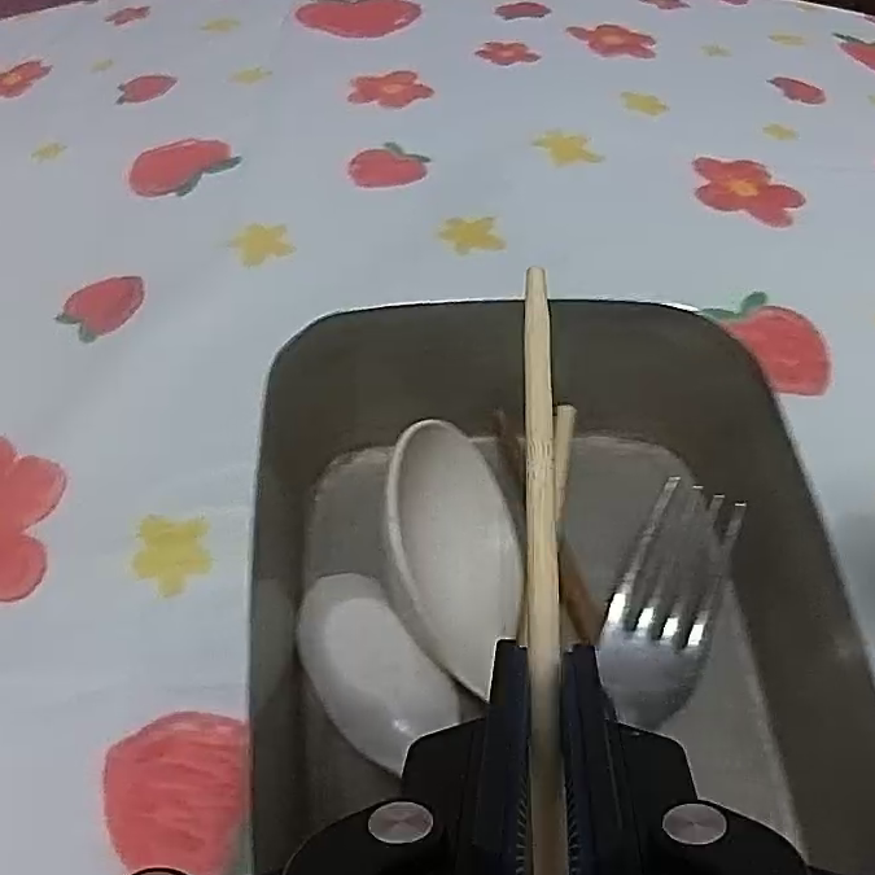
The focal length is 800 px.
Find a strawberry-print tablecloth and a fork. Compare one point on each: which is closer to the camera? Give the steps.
Strawberry-print tablecloth: at (30, 211), depth ≈ 29.2 cm
Fork: at (665, 613), depth ≈ 19.6 cm
Depths: 19.6 < 29.2
Closer: fork
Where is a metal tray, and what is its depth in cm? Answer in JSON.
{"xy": [806, 526], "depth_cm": 17.3}
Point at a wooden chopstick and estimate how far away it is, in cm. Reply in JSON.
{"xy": [538, 432], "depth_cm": 15.3}
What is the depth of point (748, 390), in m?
0.199
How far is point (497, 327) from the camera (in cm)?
20.5
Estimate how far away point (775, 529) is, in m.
0.191
